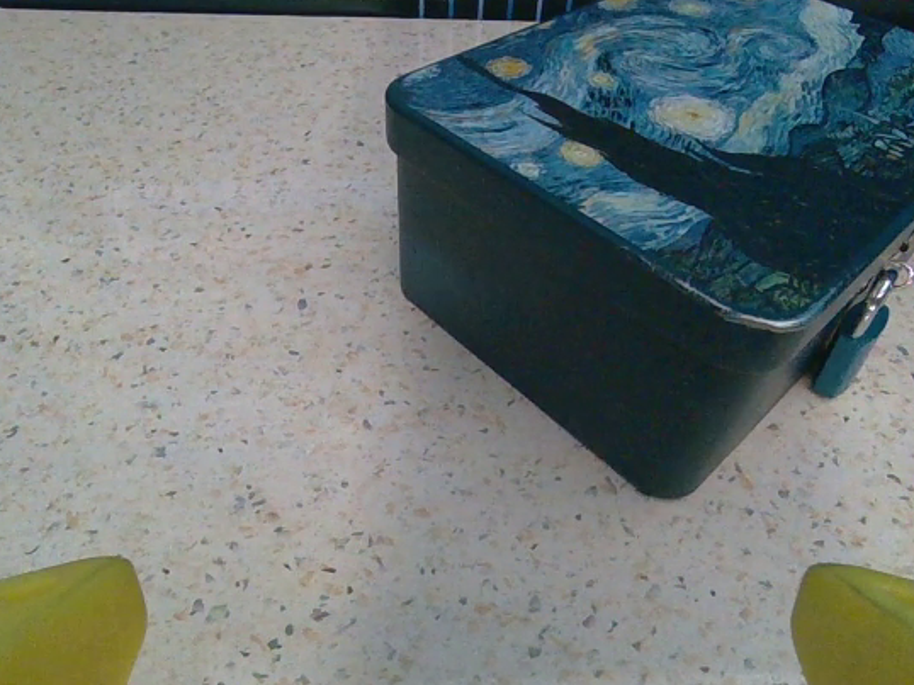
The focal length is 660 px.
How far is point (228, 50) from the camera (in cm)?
36.3
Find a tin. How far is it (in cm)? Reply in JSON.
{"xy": [592, 305], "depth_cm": 16.2}
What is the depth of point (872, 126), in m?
0.183
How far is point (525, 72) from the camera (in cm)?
19.5
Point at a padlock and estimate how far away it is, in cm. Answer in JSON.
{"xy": [851, 347], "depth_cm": 19.9}
